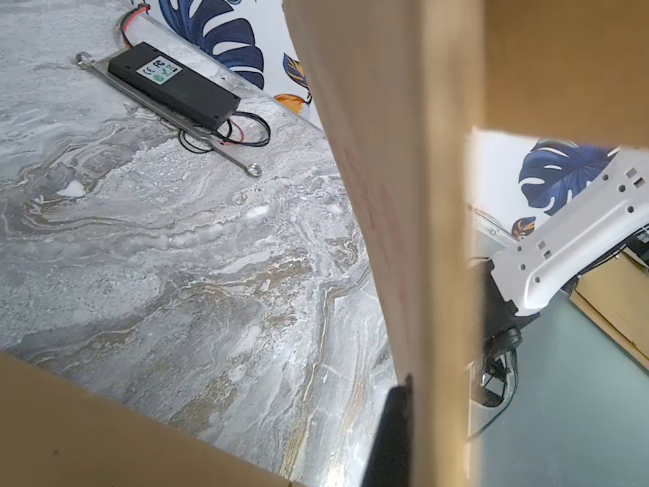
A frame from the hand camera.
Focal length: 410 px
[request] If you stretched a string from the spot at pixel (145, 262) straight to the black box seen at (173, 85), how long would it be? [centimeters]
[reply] It comes to 24 cm.
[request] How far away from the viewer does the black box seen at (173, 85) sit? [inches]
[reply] It's roughly 22 in from the lens.
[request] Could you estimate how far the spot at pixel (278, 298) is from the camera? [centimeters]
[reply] Depth: 49 cm.
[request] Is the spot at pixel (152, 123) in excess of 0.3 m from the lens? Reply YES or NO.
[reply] YES
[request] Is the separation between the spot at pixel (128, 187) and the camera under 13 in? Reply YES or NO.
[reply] NO
